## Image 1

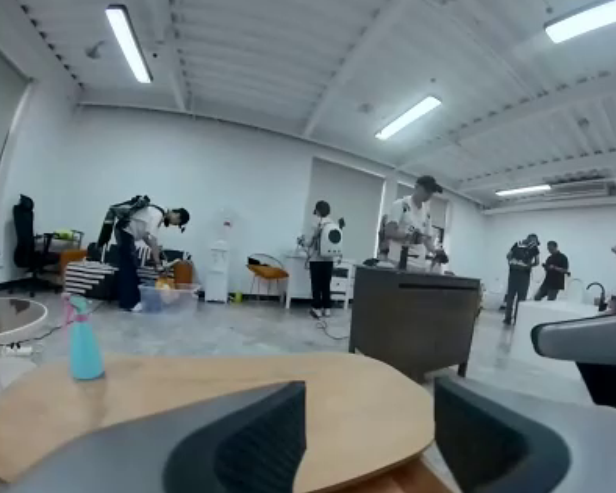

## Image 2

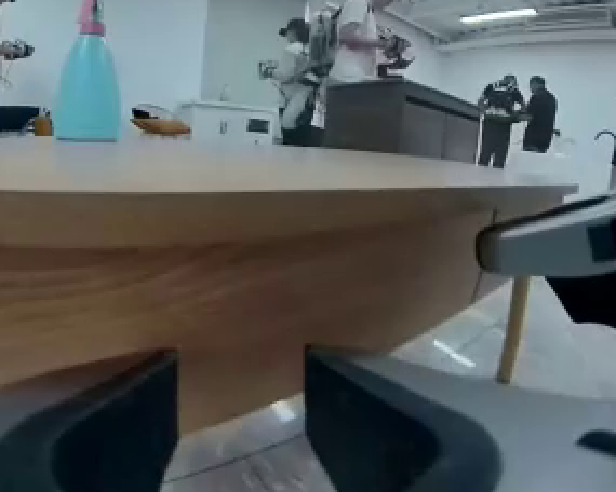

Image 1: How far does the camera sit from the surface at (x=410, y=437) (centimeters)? 31 cm
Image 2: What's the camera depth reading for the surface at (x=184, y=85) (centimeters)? 305 cm
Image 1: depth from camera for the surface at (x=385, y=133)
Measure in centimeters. 284 cm
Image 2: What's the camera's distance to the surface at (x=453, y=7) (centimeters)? 388 cm
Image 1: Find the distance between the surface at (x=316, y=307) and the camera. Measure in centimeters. 301 cm
